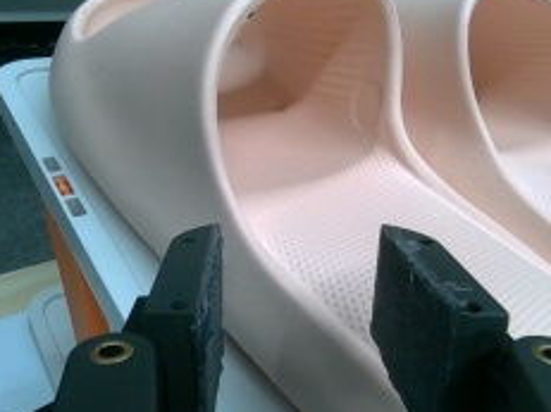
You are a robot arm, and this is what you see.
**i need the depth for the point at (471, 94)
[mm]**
183 mm.

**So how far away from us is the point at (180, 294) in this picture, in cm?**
7.6 cm.

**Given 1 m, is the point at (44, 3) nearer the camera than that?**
No.

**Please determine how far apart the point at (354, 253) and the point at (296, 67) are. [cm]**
9.9 cm.

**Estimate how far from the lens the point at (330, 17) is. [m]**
0.188 m.

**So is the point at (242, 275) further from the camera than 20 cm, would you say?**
No.

